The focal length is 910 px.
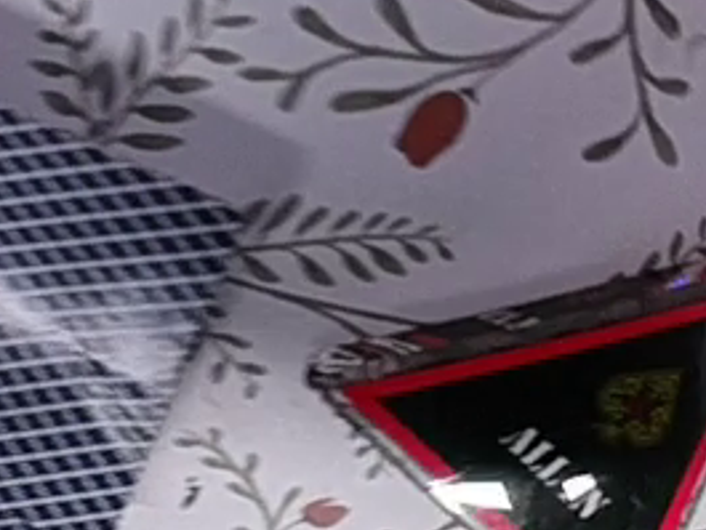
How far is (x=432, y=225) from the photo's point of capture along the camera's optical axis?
12.1 centimetres

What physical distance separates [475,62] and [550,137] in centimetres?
1.4

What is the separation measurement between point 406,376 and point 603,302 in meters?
0.029

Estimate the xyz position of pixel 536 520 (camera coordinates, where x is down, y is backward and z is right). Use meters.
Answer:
(0.036, -0.123, 0.025)

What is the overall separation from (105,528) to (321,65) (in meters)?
0.076

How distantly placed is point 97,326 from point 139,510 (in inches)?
1.35

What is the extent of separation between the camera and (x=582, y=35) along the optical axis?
0.113m

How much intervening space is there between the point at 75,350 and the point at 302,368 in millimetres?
32

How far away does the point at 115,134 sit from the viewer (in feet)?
0.391

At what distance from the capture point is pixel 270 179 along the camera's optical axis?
0.120m

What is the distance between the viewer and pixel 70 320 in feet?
0.391

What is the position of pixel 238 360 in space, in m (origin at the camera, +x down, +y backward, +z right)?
(0.014, -0.128, -0.016)

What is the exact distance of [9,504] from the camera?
0.128 metres

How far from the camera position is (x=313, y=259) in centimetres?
12.3

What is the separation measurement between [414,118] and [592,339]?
3.7cm

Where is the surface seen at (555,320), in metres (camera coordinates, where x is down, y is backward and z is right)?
(0.008, -0.120, 0.027)

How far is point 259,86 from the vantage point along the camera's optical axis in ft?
0.384

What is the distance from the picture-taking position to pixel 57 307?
0.118 metres
